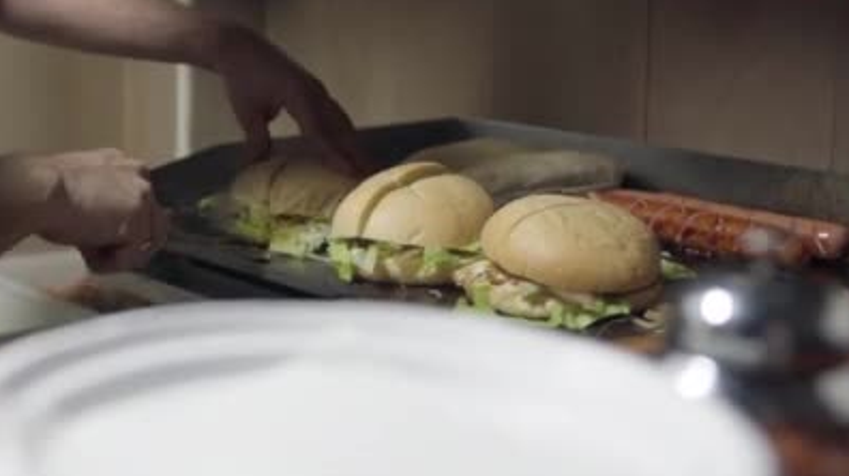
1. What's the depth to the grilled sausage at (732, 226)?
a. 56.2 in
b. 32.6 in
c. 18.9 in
a
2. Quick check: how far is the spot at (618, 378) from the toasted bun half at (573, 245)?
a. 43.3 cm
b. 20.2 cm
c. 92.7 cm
a
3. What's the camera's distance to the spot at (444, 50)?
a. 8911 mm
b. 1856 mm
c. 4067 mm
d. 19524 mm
b
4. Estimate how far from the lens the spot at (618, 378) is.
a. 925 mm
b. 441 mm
a
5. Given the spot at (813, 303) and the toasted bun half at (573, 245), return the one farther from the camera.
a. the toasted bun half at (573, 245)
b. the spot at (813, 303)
a
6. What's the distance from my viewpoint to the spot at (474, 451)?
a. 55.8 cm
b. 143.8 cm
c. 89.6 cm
c
